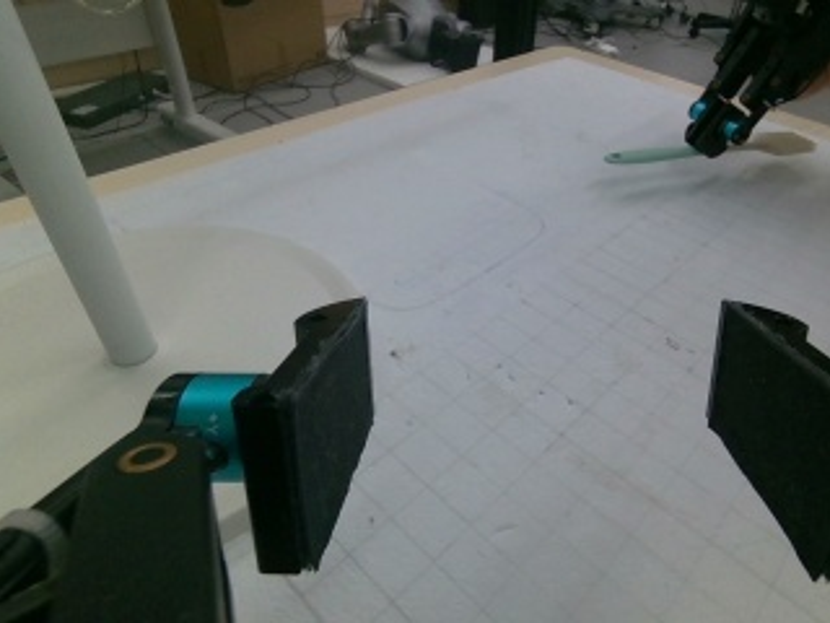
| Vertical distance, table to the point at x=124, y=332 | 2.9 cm |
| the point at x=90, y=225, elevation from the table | 7.8 cm |
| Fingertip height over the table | 12.1 cm |
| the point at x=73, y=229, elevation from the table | 7.9 cm |
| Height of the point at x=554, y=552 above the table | 0.0 cm |
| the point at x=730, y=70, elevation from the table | 7.9 cm |
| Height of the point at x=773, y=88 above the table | 7.9 cm |
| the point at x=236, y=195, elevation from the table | 0.0 cm |
